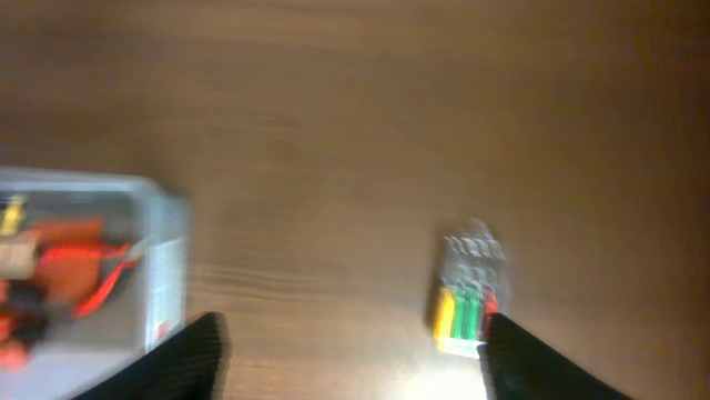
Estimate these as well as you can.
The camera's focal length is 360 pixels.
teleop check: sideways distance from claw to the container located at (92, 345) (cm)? 26.6 centimetres left
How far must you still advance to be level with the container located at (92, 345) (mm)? ~195 millimetres
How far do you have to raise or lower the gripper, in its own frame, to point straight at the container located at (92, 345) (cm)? 21.5 centimetres down
